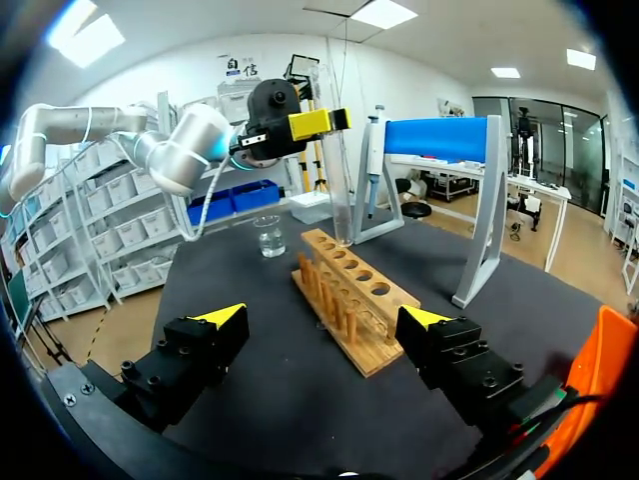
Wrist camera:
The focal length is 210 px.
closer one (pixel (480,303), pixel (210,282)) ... pixel (480,303)
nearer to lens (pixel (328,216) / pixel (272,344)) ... pixel (272,344)
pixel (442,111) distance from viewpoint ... 3.30 m
